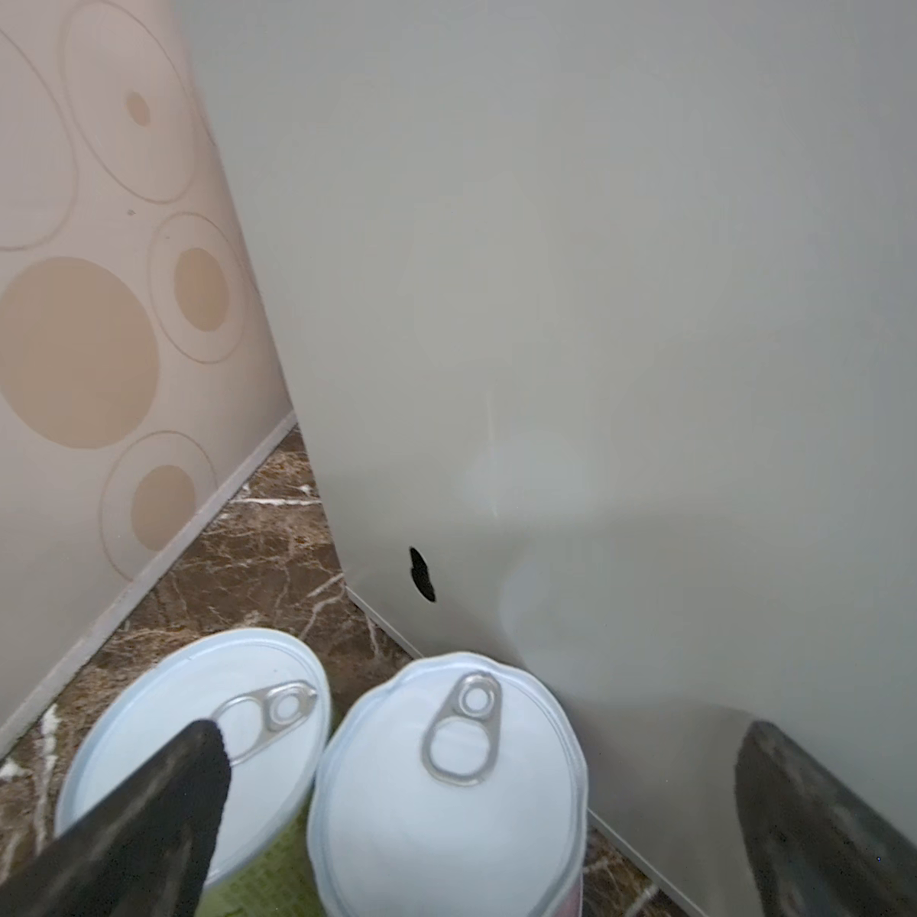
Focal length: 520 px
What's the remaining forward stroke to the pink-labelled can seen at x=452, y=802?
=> roughly 22 millimeters
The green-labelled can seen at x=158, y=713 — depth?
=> roughly 162 millimeters
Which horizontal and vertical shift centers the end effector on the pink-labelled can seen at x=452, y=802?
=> 7 millimeters to the left; 50 millimeters down
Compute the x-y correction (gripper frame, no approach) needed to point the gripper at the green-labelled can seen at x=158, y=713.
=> 101 millimeters to the left; 52 millimeters down
